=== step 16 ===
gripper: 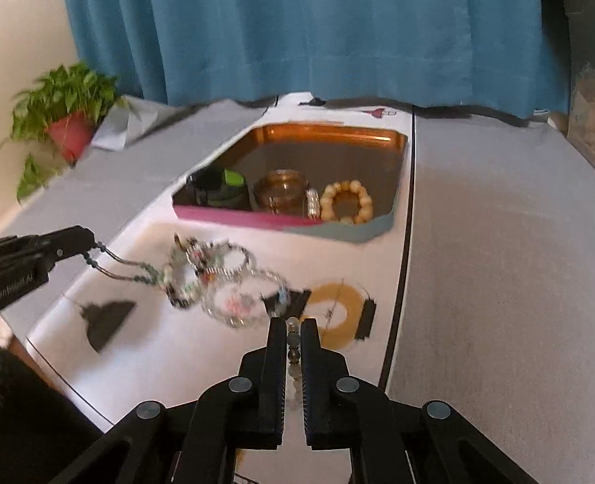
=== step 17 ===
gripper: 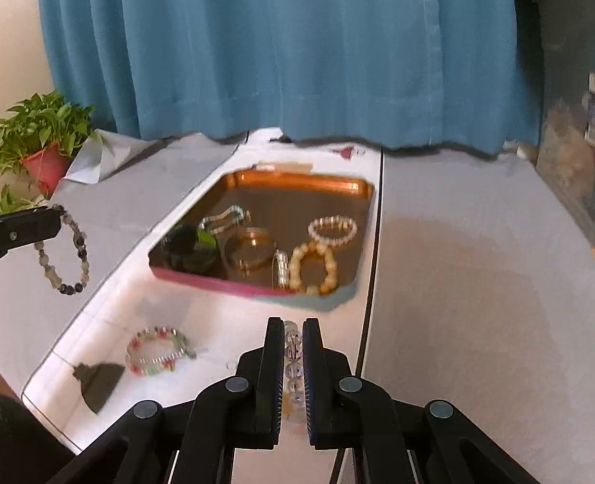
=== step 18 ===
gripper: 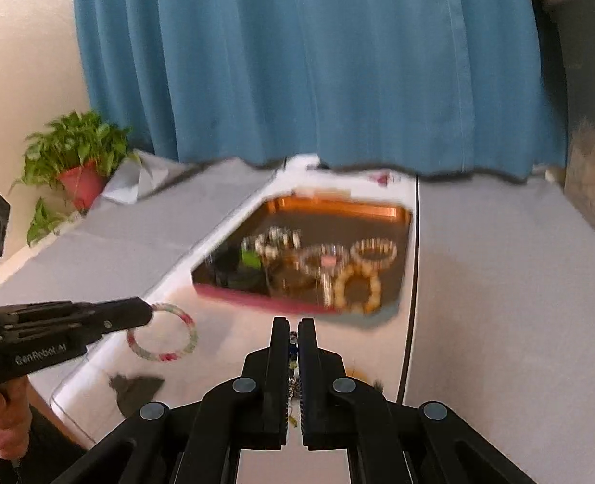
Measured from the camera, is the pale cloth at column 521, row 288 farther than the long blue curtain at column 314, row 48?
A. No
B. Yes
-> A.
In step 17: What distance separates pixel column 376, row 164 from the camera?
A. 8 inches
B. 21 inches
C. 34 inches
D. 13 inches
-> B.
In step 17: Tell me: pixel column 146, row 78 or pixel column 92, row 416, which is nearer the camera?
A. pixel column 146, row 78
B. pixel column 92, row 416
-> B.
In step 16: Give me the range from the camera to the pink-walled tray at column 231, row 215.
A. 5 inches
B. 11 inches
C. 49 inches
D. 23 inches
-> B.
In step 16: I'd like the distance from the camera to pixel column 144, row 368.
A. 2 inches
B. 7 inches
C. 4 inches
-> B.
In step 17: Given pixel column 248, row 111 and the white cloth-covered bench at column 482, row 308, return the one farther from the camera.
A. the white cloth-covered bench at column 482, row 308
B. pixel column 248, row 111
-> B.
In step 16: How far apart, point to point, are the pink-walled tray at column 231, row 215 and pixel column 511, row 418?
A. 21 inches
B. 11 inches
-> B.
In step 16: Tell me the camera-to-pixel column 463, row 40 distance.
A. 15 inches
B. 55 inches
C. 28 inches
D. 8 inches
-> A.
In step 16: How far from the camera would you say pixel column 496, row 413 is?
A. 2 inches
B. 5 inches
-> B.
